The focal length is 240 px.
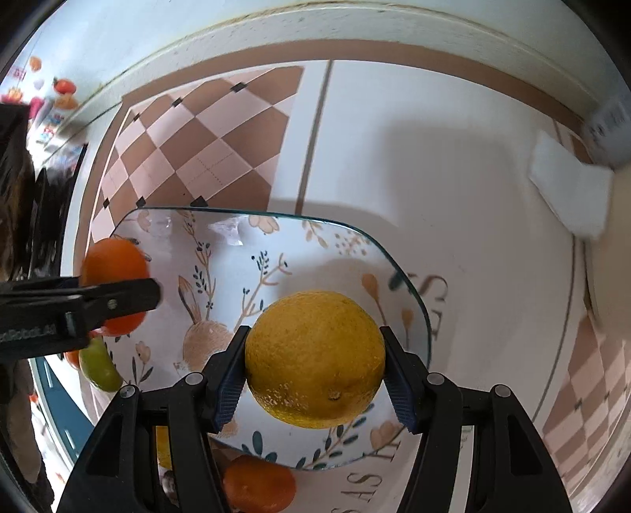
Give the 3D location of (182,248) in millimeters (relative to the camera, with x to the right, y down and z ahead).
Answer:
(-98, -15, 163)

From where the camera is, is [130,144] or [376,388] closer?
[376,388]

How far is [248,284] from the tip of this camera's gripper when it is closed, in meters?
0.056

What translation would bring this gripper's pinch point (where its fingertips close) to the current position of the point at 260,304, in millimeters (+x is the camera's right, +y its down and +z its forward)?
(-35, -13, 23)

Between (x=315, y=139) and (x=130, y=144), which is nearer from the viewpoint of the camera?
(x=315, y=139)

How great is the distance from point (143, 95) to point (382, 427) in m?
0.443

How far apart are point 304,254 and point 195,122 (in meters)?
0.175

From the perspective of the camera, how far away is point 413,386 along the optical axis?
69mm

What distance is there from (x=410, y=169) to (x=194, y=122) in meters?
0.196

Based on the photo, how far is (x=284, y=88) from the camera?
0.164 m

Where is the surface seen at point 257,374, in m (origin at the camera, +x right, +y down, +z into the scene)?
(-0.022, 0.041, 0.086)

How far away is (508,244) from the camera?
126 millimetres

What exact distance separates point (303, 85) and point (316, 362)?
0.200 meters

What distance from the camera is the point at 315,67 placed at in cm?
15.9

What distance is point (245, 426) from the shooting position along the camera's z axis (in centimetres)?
14.2

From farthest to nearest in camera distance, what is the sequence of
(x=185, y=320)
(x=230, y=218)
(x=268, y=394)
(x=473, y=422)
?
(x=185, y=320) > (x=230, y=218) > (x=268, y=394) > (x=473, y=422)

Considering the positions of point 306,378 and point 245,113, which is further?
point 245,113

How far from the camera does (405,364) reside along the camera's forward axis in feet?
0.269

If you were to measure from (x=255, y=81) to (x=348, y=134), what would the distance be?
0.365ft

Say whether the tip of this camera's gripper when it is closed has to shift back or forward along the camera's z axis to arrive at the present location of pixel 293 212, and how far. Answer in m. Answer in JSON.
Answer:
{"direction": "forward", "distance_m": 0.028}

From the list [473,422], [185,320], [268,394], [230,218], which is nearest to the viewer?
[473,422]

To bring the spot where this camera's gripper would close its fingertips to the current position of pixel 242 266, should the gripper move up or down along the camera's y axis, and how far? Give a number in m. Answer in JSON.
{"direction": "up", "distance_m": 0.038}

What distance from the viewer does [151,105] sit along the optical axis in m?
0.202

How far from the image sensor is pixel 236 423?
143 millimetres

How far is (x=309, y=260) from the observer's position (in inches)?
5.51

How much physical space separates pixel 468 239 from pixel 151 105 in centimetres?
36.2

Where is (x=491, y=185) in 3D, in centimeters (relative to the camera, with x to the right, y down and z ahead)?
(12.4, -5.8, 12.9)
